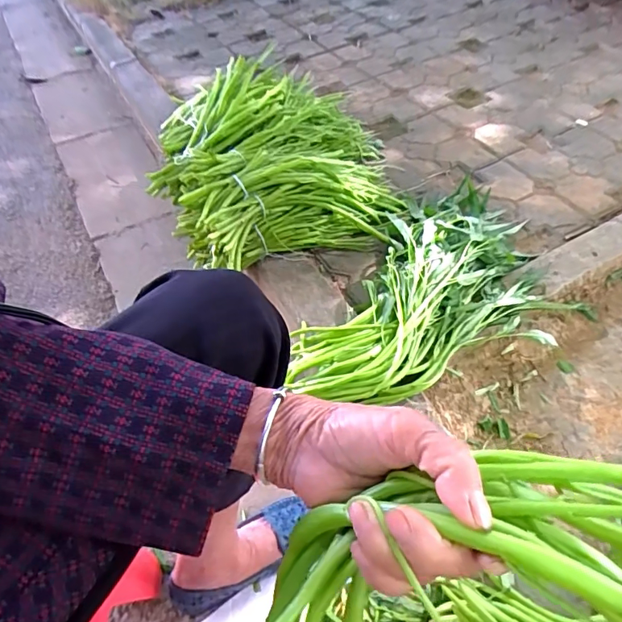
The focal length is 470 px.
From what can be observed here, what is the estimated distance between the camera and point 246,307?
1.111ft

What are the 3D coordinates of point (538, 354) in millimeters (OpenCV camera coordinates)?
(348, 67, 723)

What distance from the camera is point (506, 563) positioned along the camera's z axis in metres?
0.193

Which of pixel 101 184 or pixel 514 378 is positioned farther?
pixel 101 184

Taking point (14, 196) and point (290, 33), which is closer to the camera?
point (14, 196)

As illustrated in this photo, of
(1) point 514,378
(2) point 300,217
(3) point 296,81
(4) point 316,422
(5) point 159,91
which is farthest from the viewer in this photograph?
(5) point 159,91

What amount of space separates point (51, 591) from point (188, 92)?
1403 millimetres

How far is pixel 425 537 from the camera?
0.198m

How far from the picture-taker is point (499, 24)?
1458mm

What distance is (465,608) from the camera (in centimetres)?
50.4

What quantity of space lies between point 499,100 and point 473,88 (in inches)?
3.41

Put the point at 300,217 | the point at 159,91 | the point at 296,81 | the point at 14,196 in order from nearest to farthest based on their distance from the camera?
1. the point at 300,217
2. the point at 296,81
3. the point at 14,196
4. the point at 159,91

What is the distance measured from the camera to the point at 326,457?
9.61 inches

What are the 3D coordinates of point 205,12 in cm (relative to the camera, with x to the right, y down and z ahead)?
(-40.0, -113.7, 179.9)

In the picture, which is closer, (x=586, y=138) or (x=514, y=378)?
(x=514, y=378)

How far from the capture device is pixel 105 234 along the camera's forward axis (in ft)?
3.731

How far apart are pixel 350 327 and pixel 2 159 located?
4.174 feet

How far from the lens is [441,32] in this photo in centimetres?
146.3

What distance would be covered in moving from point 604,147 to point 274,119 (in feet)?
2.376

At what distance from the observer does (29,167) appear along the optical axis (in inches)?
54.02

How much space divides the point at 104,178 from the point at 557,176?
1145mm

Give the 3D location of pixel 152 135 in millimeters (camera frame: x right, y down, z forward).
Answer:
(-478, -529, 1426)

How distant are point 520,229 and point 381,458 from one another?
2.601 ft
